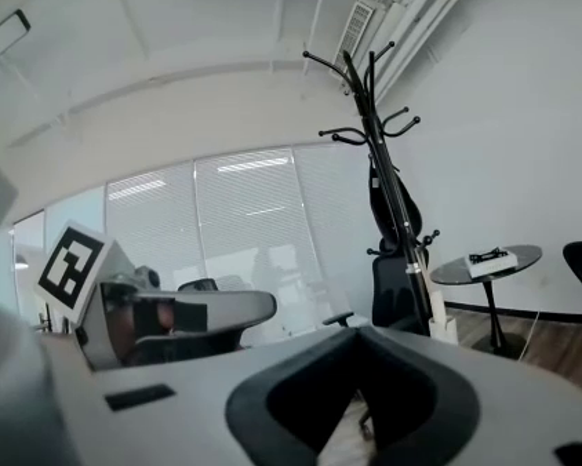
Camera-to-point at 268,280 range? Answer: ~2.06 meters
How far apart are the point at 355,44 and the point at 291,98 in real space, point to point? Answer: ~1.03 meters
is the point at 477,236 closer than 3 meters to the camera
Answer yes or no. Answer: Yes
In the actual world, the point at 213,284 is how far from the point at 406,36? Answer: ~2.65 meters
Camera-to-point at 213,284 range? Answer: ~1.54 meters
